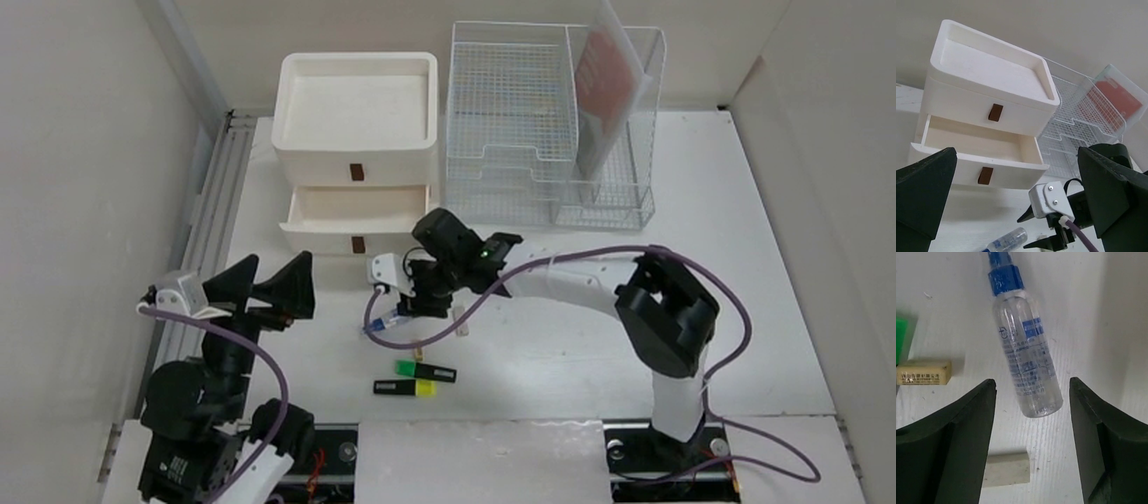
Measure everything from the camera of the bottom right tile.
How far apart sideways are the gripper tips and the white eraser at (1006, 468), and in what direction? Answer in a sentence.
Seen from the wrist camera, the white eraser at (1006, 468) is offset from the fingertips by 2 centimeters to the left.
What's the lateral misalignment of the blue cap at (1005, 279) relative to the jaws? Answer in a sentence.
The left/right gap between the gripper fingers and the blue cap at (1005, 279) measures 2 centimeters to the left.
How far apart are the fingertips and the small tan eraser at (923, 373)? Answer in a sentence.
Right now, the small tan eraser at (923, 373) is 8 centimeters from the gripper tips.
